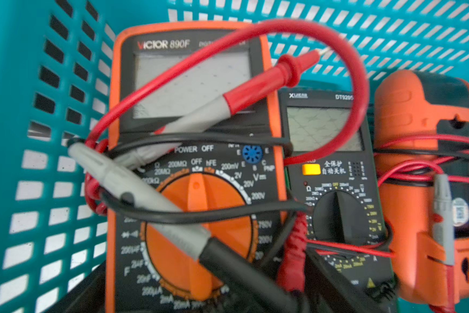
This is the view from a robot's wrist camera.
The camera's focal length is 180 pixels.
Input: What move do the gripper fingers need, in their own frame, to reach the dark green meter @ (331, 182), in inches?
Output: right 3.7 / up 0.2 / forward 2.3
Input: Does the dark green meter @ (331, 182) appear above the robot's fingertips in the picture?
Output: yes
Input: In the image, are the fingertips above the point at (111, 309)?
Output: yes
